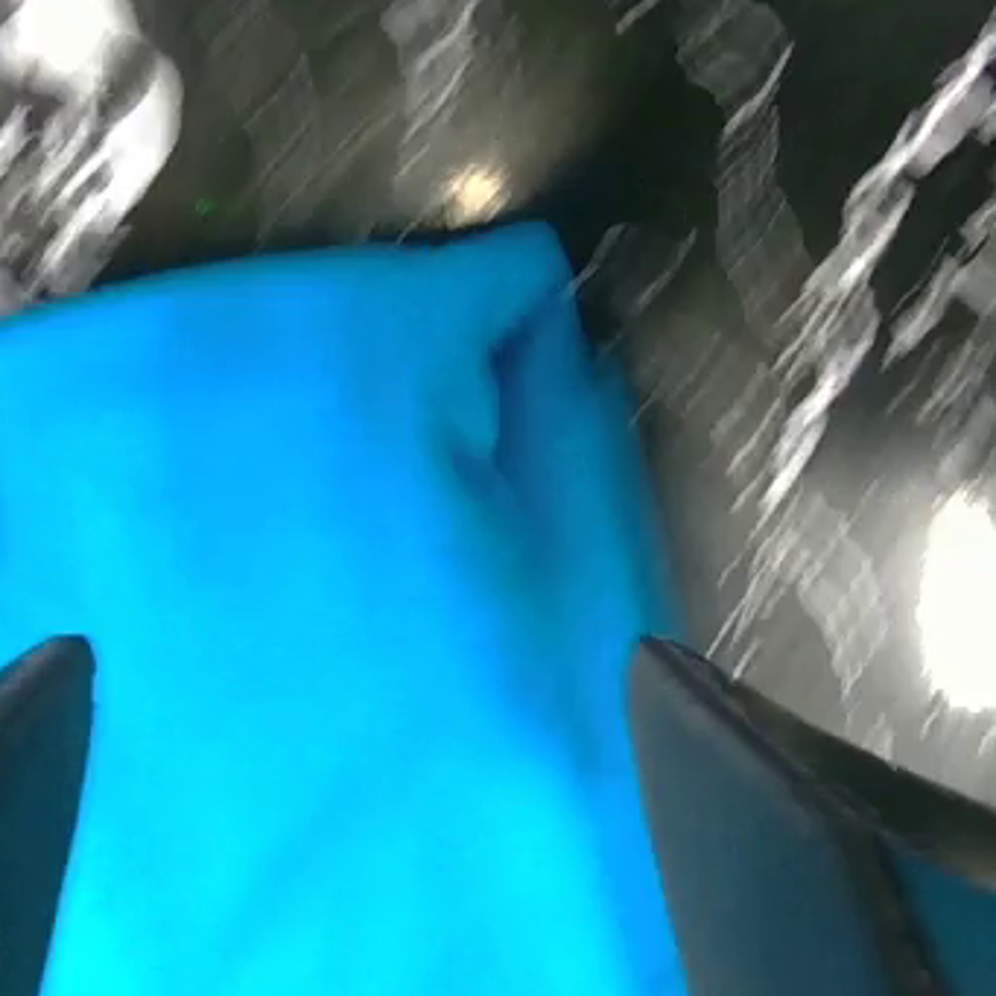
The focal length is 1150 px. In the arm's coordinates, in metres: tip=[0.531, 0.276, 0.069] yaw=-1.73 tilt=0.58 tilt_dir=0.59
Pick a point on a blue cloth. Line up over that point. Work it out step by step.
Blue cloth: at (331, 500)
Going straight down, the gripper lands at: (454, 543)
Offset right in the image ≈ -0.021 m
Offset up in the image ≈ 0.004 m
Image right, in the arm's axes = (cos(yaw), sin(yaw)) = (cos(-1.73), sin(-1.73)) = (-0.159, -0.987)
Image up, in the arm's axes = (-sin(yaw), cos(yaw)) = (0.987, -0.159)
Move = offset right * image right + offset up * image up = -0.021 * (-0.159, -0.987) + 0.004 * (0.987, -0.159) = (0.007, 0.020) m
Target = tip + move = (0.531, 0.276) + (0.007, 0.020) = (0.538, 0.296) m
Distance to move = sqrt(0.007^2 + 0.020^2) = 0.021 m
Lined up before moving (within 0.02 m)? 0.021 >= 0.02, so no
